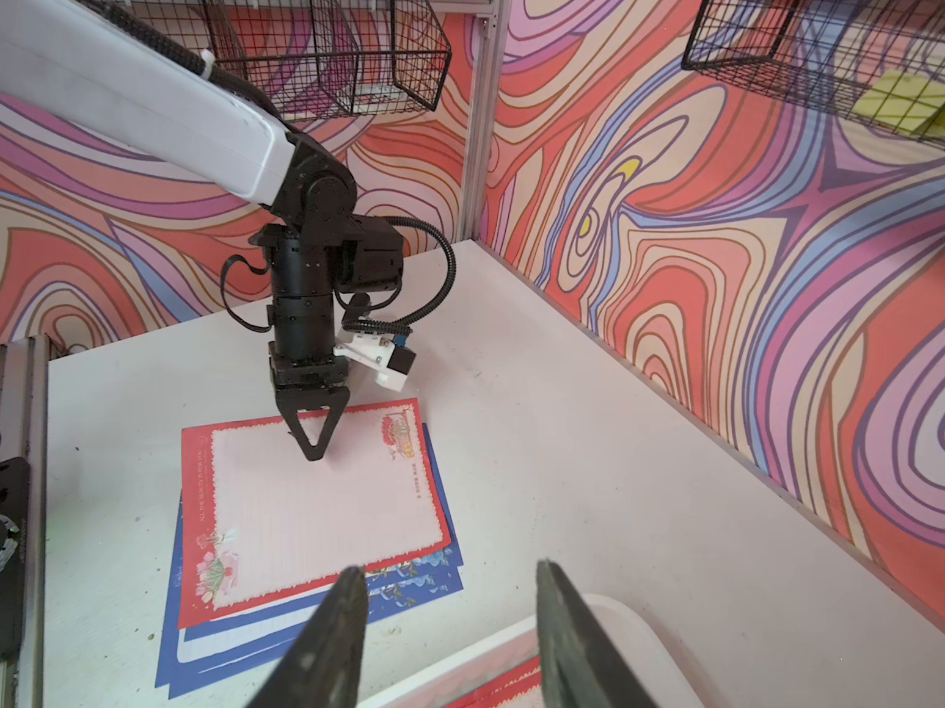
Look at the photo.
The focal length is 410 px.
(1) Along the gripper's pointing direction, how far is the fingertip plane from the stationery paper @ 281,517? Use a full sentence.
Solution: The axial distance from the jaws to the stationery paper @ 281,517 is 247 millimetres.
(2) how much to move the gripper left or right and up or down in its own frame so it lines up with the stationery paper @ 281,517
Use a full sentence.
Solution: It's 183 millimetres to the left and 245 millimetres down in the gripper's frame.
